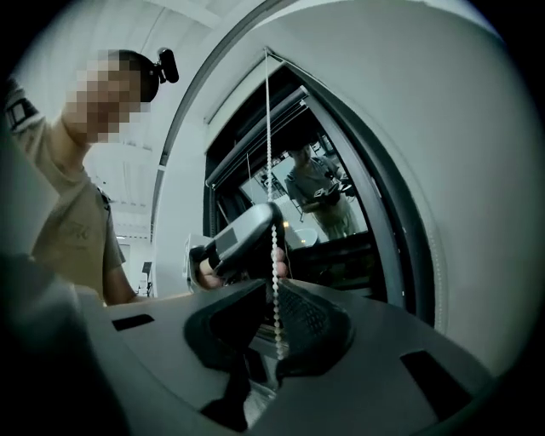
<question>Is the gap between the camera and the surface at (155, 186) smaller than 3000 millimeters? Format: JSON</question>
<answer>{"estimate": true}</answer>
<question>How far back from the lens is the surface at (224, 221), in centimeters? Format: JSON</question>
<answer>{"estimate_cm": 76.6}</answer>
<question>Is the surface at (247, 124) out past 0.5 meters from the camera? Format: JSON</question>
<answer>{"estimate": true}</answer>
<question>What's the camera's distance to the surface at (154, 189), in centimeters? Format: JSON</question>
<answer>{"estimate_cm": 177.5}</answer>
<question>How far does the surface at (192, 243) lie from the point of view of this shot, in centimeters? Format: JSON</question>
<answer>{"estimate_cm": 16.8}</answer>
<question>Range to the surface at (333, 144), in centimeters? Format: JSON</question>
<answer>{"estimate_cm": 28.6}</answer>
